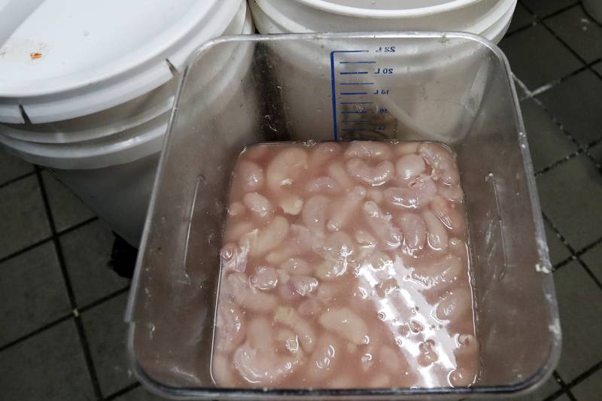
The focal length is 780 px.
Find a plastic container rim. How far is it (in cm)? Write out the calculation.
Location: (351, 392)
Opposite edges: (128, 299), (540, 208)
Apparent size = √((540 - 128)² + (299 - 208)²) = 422 px
Physical size ≈ 28.7 cm
Depth = focal length × physical size / apparent size = 780 × 28.7 / 422 = 53.0 cm
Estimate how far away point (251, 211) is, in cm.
68.9
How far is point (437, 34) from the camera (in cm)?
63.3
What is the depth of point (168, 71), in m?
0.610
